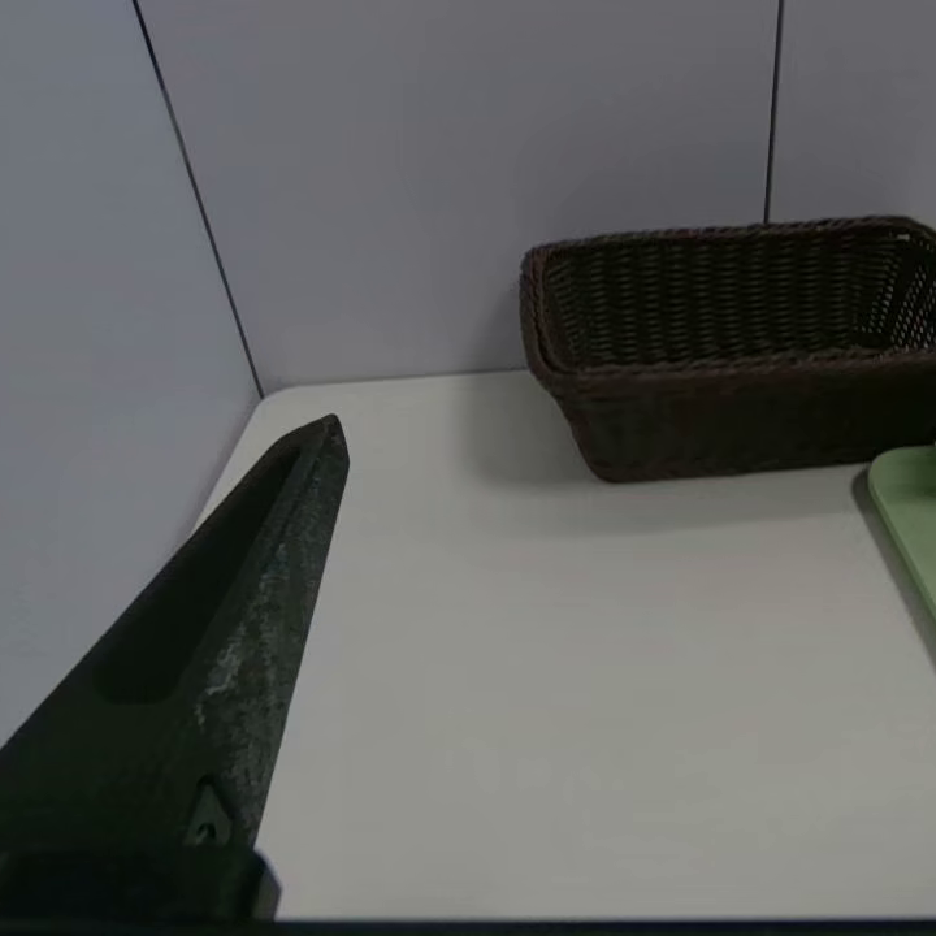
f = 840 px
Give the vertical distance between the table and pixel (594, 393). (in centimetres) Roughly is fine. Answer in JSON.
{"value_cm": 9}
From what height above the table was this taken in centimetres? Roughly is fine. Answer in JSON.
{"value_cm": 34}
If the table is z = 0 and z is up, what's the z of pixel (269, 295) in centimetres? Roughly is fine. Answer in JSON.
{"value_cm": 7}
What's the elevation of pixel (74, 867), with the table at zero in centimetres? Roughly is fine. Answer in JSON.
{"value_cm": 28}
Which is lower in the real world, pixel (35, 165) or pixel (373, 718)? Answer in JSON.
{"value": "pixel (373, 718)"}
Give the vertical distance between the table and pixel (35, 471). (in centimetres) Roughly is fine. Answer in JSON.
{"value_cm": 11}
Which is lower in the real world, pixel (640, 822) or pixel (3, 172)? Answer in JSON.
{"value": "pixel (640, 822)"}
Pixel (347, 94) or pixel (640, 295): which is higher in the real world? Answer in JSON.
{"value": "pixel (347, 94)"}
